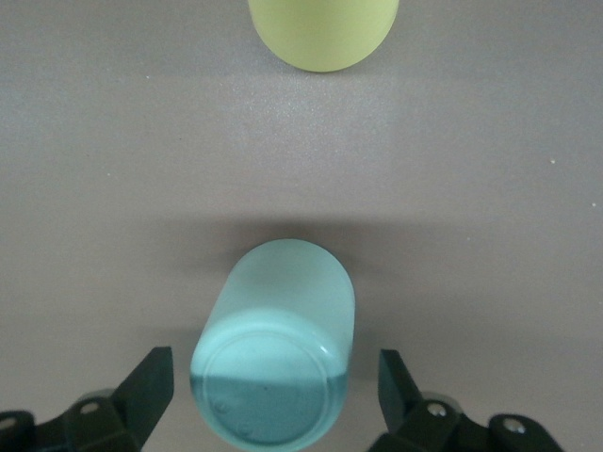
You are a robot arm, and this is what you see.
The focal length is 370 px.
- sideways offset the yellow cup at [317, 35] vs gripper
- The horizontal offset in the image from the tool tip to the yellow cup at [317, 35] is 1.6 cm to the right.
